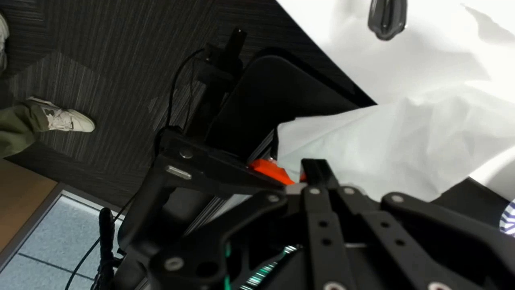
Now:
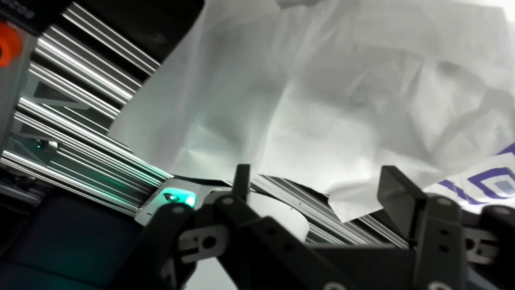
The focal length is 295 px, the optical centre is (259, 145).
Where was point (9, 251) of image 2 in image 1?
out of view
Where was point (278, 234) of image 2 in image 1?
on the gripper
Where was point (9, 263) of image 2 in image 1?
out of view
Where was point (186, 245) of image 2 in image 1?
on the gripper
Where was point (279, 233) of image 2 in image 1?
on the gripper
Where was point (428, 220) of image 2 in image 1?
on the gripper
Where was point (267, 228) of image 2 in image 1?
on the gripper
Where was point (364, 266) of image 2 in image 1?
on the gripper
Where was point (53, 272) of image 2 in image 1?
out of view
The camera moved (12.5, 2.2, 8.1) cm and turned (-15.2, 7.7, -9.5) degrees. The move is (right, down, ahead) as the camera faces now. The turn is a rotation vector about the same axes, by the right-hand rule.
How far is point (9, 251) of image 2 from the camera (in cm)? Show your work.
Match in image 1: out of view, so can't triangulate
Estimated depth ≈ 31.2 cm
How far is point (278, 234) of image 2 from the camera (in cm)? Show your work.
Match in image 1: it moves with the camera, so can't triangulate
Estimated depth ≈ 9.1 cm
